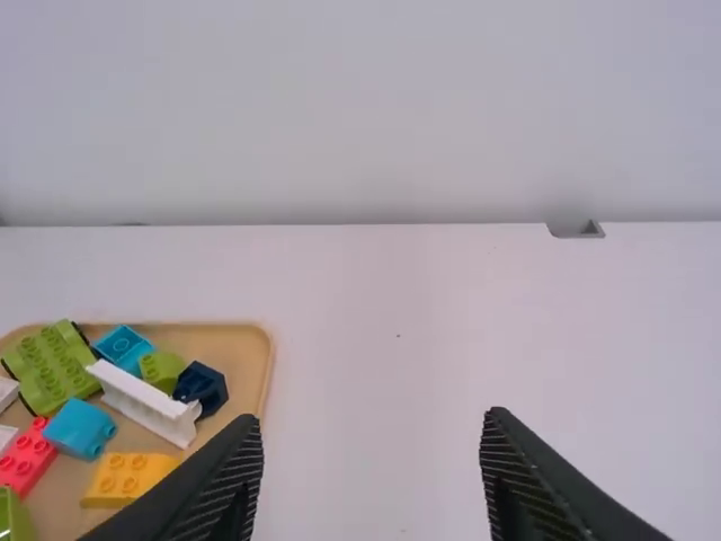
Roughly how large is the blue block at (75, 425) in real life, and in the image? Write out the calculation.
True span ≈ 4.3 cm
Opposite edges: (57, 412), (104, 446)
Span in pixels = √((104 - 57)² + (446 - 412)²) = 58 px
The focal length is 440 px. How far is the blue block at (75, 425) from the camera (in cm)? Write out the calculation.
Depth = focal length × true span / span in pixels = 440 × 4.3 / 58 = 32.6 cm
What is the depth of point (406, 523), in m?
0.31
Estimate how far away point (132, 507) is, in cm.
5.7
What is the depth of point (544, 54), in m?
0.45
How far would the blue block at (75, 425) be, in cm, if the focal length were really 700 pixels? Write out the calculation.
Depth = focal length × true span / span in pixels = 700 × 4.3 / 58 = 51.9 cm
